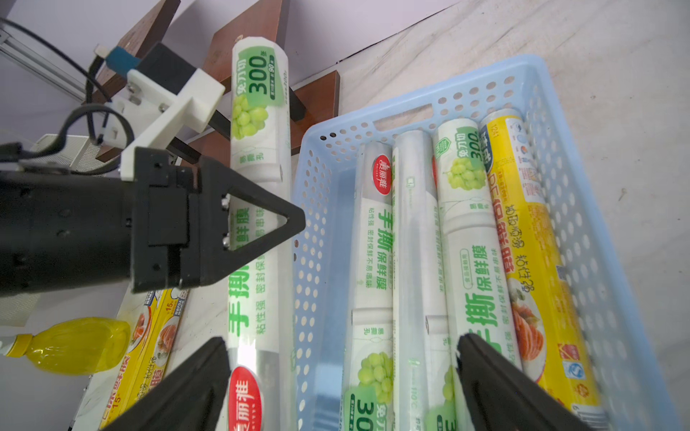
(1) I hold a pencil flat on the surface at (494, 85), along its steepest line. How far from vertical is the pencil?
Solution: About 7°.
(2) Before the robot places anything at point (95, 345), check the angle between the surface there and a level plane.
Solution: About 75°.
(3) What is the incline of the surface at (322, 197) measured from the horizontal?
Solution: About 87°.
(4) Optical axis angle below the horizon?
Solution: About 54°.
